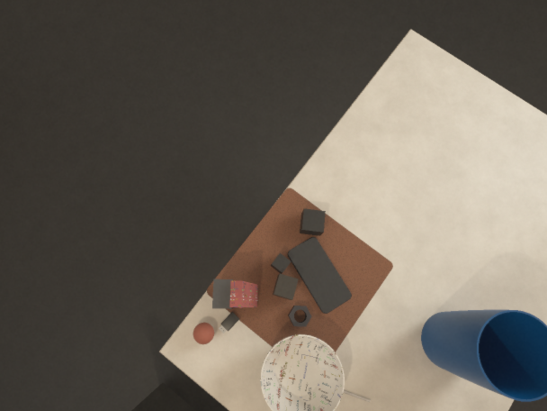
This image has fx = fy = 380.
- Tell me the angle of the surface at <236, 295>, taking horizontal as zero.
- 13 degrees.
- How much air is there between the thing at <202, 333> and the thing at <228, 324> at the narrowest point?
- 11 mm.
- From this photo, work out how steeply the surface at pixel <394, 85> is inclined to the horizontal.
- 0 degrees.
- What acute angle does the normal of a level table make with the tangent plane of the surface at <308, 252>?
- 90 degrees.
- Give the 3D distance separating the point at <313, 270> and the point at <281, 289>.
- 93 mm.
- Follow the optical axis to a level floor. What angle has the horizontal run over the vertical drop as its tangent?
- 15 degrees.
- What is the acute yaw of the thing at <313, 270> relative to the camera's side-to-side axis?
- 59 degrees.
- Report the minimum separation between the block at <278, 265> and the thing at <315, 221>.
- 62 mm.
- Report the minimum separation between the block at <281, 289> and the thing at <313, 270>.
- 13 mm.
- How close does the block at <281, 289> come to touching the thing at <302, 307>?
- 13 mm.
